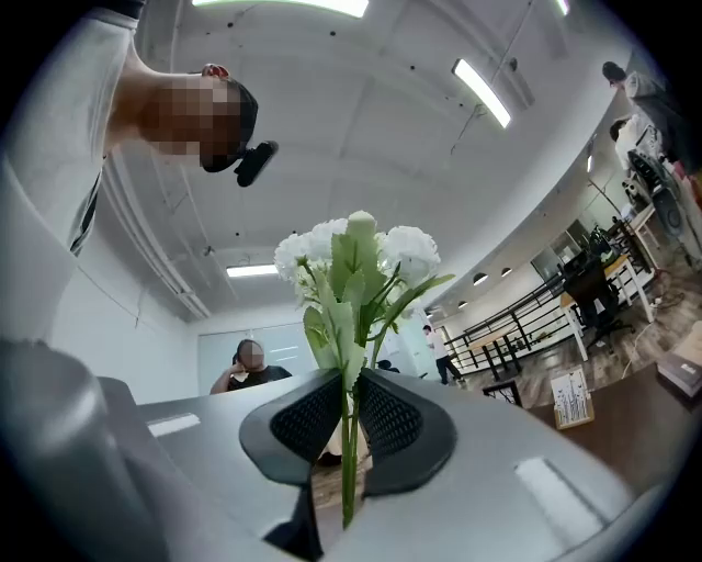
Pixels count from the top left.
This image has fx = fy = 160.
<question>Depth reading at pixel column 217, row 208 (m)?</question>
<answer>2.04 m.</answer>
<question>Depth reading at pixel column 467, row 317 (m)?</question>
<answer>5.29 m.</answer>
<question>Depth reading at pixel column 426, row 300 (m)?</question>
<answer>4.21 m.</answer>
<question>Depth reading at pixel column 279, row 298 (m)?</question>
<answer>3.41 m.</answer>
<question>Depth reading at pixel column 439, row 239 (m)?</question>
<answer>3.66 m.</answer>
